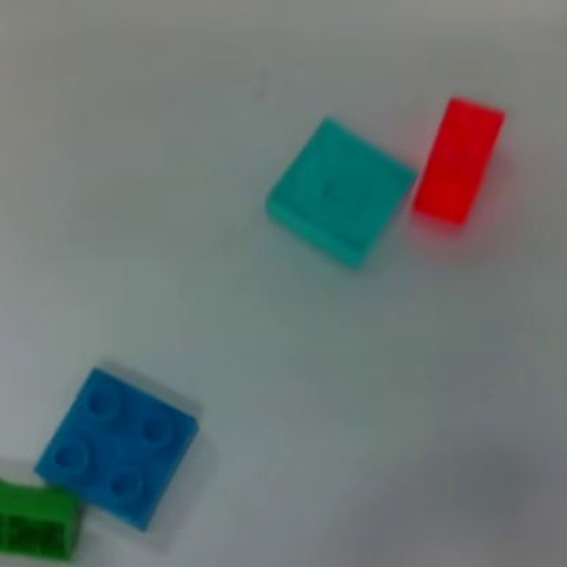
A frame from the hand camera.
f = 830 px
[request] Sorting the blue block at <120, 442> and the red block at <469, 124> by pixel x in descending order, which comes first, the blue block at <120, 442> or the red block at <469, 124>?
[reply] The red block
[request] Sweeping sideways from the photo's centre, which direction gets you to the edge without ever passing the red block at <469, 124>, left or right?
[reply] Left
